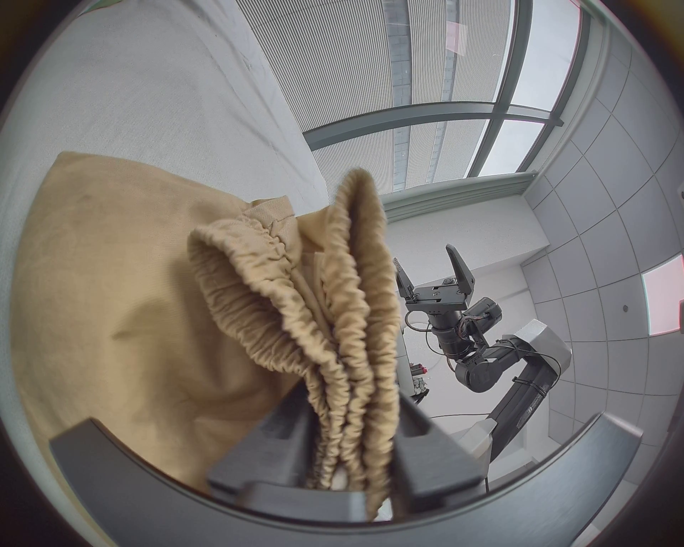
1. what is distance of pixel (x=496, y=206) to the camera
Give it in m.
1.770 m.
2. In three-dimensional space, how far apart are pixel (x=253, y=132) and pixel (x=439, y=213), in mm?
I get 2083 mm.
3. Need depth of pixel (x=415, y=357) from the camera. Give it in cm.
Close to 223.0 cm.
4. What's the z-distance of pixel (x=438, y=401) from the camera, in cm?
Around 203.0 cm.
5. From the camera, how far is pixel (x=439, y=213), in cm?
Looks like 189.2 cm.
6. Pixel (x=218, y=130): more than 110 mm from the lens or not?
Yes.
